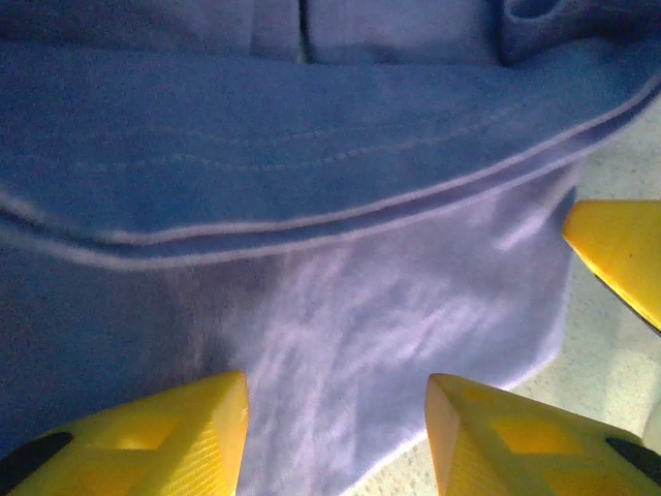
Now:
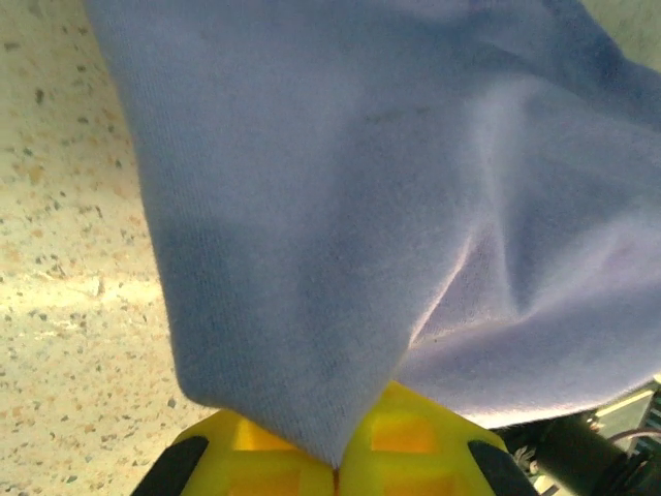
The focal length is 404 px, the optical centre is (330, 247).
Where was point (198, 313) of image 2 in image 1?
moved
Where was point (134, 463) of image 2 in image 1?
out of view
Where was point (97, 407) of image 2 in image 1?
out of view
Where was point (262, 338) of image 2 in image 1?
moved
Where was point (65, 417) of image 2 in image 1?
out of view
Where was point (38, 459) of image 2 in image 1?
out of view
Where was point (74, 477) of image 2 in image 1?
out of view
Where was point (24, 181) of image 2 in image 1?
out of view
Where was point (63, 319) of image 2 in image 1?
out of view
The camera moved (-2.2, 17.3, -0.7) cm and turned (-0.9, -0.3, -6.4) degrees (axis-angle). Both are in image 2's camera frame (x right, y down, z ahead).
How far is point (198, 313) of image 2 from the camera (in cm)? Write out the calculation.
Match in image 1: it moved, so can't triangulate
Estimated depth ≈ 8.0 cm
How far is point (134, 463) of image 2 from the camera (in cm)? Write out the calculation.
Match in image 1: out of view, so can't triangulate
Estimated depth ≈ 18.1 cm
